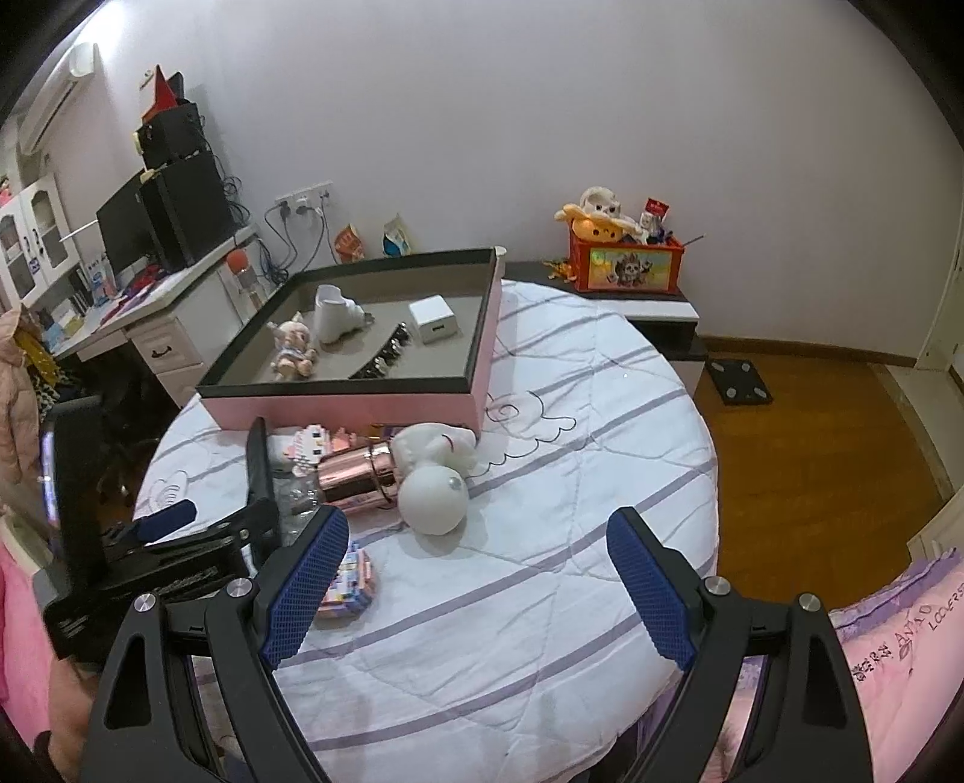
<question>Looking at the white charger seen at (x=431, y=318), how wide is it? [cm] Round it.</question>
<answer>4</answer>
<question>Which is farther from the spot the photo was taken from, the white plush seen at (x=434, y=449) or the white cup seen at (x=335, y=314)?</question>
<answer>white cup</answer>
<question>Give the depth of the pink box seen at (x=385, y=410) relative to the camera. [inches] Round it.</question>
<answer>11</answer>
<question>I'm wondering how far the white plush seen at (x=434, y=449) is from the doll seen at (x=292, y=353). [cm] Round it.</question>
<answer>22</answer>
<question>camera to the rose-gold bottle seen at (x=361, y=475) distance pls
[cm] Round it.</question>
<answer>23</answer>
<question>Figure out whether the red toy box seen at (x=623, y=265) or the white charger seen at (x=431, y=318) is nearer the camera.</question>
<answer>white charger</answer>
